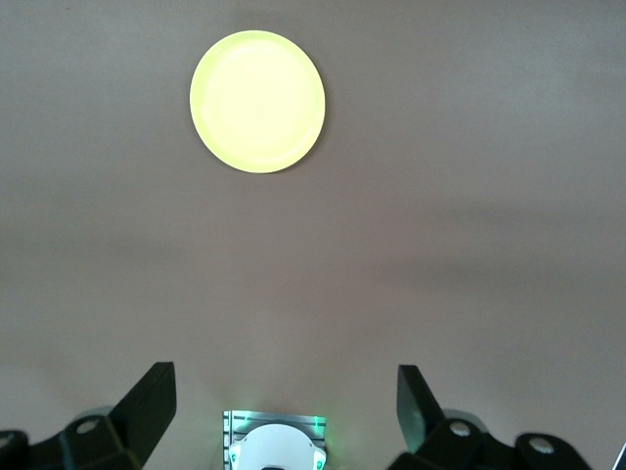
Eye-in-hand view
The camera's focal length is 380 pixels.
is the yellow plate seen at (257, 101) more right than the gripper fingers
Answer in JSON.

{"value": false}

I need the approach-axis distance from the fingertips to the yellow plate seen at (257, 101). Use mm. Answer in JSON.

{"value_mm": 388}

